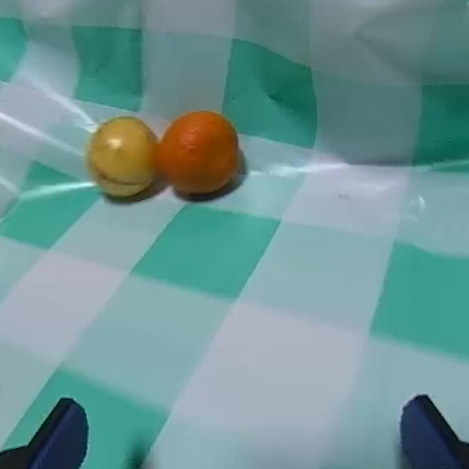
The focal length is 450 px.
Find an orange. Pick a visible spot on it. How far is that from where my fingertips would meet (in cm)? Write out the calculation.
Where the fingertips would meet: at (249, 407), depth ≈ 12.9 cm
Orange: at (196, 155), depth ≈ 21.5 cm
Ahead = object depth - fingertip depth = 21.5 - 12.9 = 8.6 cm
Right of the fingertips ≈ -2.5 cm
Down from the fingertips ≈ -10.0 cm
Total distance = sqrt(ahead^2 + right^2 + down^2) = sqrt(8.6^2 + (-2.5)^2 + (-10.0)^2) = 13.4 cm
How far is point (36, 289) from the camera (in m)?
0.20
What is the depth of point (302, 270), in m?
0.19
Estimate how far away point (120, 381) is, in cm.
15.9
